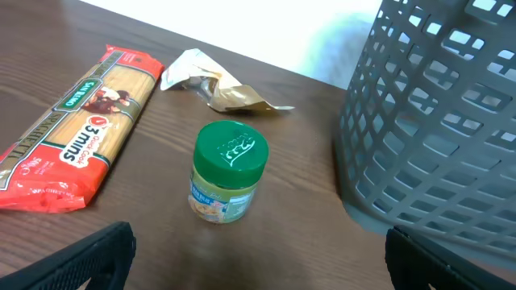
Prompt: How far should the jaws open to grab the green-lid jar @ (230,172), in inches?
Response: 2.3 in

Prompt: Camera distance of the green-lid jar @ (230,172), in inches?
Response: 8.3 in

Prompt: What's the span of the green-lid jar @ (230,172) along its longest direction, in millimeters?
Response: 101 mm

